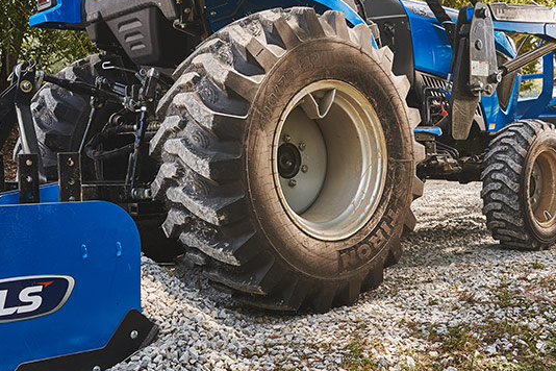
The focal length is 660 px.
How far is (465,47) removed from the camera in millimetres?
4522

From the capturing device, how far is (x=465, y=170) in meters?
5.07

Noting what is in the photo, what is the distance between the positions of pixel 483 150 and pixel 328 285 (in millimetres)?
2687

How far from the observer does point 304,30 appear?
289 cm

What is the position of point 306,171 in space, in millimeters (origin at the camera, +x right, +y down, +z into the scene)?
(145, -74, 3374)

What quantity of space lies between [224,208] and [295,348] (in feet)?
1.95

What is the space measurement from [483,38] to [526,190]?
109 centimetres

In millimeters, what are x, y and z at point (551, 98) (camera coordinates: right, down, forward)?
(2507, -805, 6111)

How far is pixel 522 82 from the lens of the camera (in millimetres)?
6858

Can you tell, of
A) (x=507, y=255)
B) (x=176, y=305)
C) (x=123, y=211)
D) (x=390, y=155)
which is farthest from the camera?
(x=507, y=255)

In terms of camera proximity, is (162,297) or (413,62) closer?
(162,297)

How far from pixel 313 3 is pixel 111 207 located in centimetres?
170

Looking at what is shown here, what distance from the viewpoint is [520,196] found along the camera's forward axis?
429cm

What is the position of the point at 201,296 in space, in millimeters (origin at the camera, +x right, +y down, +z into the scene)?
(-353, 506, 3034)

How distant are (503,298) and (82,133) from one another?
8.02 feet

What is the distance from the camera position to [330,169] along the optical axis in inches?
134

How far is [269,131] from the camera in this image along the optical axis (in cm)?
273

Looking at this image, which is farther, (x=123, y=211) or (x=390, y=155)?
(x=390, y=155)

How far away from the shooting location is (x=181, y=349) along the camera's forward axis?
7.85 ft

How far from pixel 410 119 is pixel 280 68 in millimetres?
913

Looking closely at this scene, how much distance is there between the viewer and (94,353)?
7.32 ft

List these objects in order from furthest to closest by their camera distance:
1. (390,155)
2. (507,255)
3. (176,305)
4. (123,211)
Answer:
(507,255) → (390,155) → (176,305) → (123,211)
